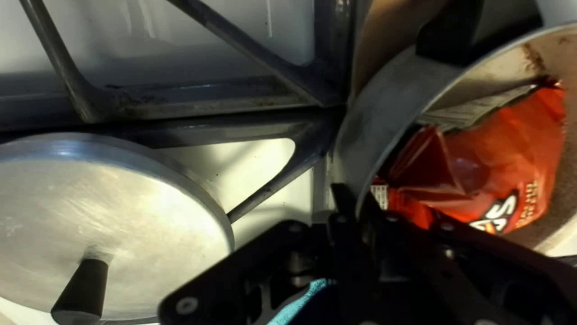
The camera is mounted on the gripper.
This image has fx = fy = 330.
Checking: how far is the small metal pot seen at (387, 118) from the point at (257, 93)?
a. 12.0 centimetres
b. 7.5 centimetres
b.
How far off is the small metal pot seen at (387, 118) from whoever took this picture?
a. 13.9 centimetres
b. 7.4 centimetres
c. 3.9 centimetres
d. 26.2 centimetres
a.
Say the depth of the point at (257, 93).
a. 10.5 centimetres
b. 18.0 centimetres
b.
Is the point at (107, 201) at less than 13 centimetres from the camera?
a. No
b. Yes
a.
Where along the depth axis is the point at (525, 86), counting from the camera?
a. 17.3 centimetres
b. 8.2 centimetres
a.
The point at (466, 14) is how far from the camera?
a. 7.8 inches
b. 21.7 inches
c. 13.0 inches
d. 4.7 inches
d.
